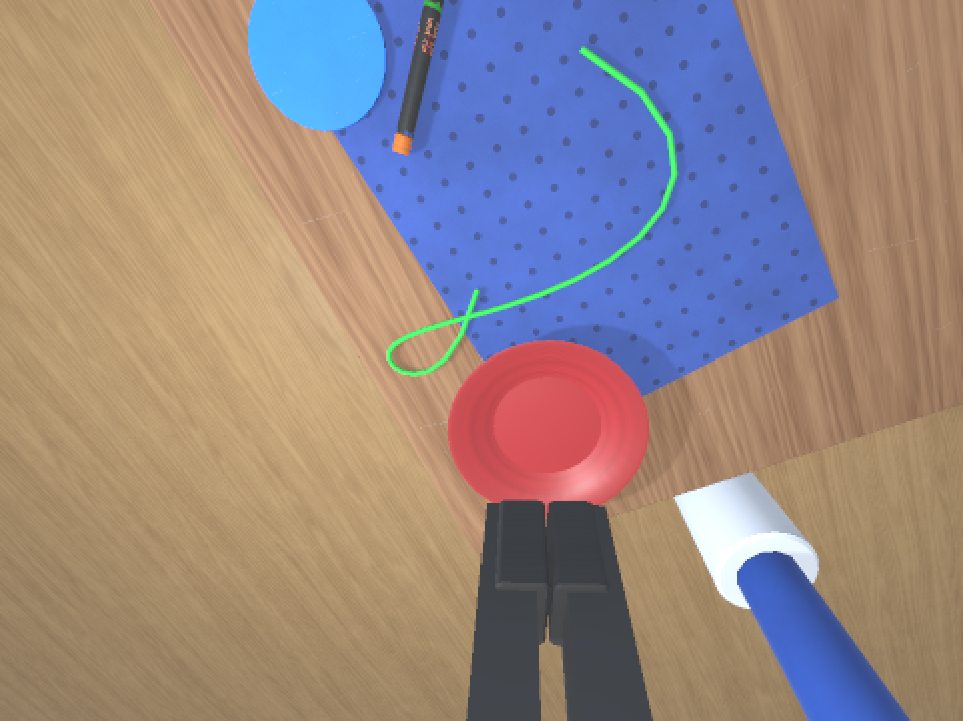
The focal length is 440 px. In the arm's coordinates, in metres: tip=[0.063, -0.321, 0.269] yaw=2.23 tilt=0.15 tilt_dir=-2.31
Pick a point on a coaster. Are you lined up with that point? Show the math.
Coaster: pixel (317, 53)
Spot straight below the gripper: (535, 300)
Offset right in the image: about -0.144 m
Offset up in the image: about 0.157 m
Image right, in the arm's axes = (cos(yaw), sin(yaw)) = (cos(2.23), sin(2.23)) = (-0.612, 0.790)
Image up, in the arm's axes = (-sin(yaw), cos(yaw)) = (-0.790, -0.612)
Move = offset right * image right + offset up * image up = -0.144 * (-0.612, 0.790) + 0.157 * (-0.790, -0.612) = (-0.036, -0.210) m
New position = tip + move = (0.063, -0.321) + (-0.036, -0.210) = (0.027, -0.531) m
Length of the move = sqrt((-0.036)^2 + (-0.210)^2) = 0.213 m
Lined up (within 0.02 m)? 0.213 >= 0.02, so no
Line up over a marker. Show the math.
Marker: pixel (421, 65)
Spot straight below the gripper: (535, 300)
Offset right in the image: about -0.076 m
Offset up in the image: about 0.149 m
Image right, in the arm's axes = (cos(yaw), sin(yaw)) = (cos(2.23), sin(2.23)) = (-0.612, 0.790)
Image up, in the arm's axes = (-sin(yaw), cos(yaw)) = (-0.790, -0.612)
Move = offset right * image right + offset up * image up = -0.076 * (-0.612, 0.790) + 0.149 * (-0.790, -0.612) = (-0.071, -0.151) m
New position = tip + move = (0.063, -0.321) + (-0.071, -0.151) = (-0.008, -0.472) m
Length of the move = sqrt((-0.071)^2 + (-0.151)^2) = 0.167 m
Lined up before moving (within 0.02 m)? 0.167 >= 0.02, so no
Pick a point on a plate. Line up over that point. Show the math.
Plate: pixel (549, 425)
Spot straight below the gripper: (535, 300)
Offset right in the image: about 0.014 m
Offset up in the image: about -0.104 m
Image right, in the arm's axes = (cos(yaw), sin(yaw)) = (cos(2.23), sin(2.23)) = (-0.612, 0.790)
Image up, in the arm's axes = (-sin(yaw), cos(yaw)) = (-0.790, -0.612)
Move = offset right * image right + offset up * image up = 0.014 * (-0.612, 0.790) + (-0.104) * (-0.790, -0.612) = (0.074, 0.075) m
New position = tip + move = (0.063, -0.321) + (0.074, 0.075) = (0.137, -0.246) m
Length of the move = sqrt(0.074^2 + 0.075^2) = 0.105 m
Lined up before moving (within 0.02 m)? 0.105 >= 0.02, so no
